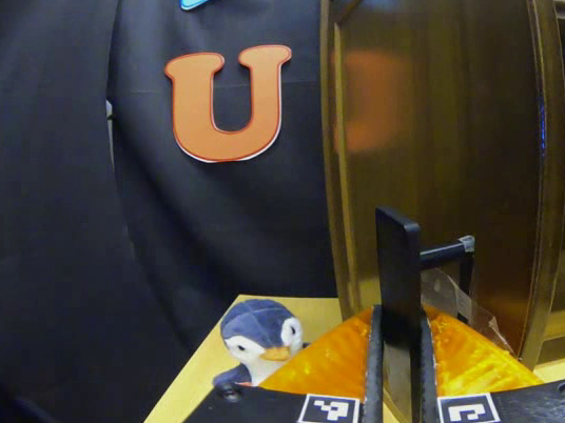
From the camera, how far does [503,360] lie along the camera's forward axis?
79 millimetres

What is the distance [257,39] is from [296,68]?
0.424 ft

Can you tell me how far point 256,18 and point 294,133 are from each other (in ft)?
1.07

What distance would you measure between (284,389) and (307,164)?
2.190ft

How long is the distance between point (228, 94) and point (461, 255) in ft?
2.32

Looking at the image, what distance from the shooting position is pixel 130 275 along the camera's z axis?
2.437 ft

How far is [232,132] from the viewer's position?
2.419 feet

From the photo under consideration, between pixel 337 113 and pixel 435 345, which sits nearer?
pixel 435 345

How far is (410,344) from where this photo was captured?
0.11 meters

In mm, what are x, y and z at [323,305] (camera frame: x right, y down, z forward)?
(79, 247, 751)

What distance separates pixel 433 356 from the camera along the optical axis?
9.1 cm

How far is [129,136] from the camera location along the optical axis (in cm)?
75.5

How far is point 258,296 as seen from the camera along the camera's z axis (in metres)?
0.84

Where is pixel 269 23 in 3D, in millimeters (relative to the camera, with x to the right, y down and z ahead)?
(-65, -474, 669)

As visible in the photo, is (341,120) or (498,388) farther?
(341,120)

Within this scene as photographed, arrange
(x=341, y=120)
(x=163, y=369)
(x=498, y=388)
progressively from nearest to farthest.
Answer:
(x=498, y=388) → (x=341, y=120) → (x=163, y=369)

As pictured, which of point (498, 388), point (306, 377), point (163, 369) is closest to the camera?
point (498, 388)

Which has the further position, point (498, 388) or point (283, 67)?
point (283, 67)

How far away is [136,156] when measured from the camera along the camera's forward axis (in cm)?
76.8

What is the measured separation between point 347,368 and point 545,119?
11.0cm

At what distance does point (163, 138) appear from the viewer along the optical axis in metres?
0.76

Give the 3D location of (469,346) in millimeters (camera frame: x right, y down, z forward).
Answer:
(56, 55, 93)

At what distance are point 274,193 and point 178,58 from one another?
43.1 centimetres
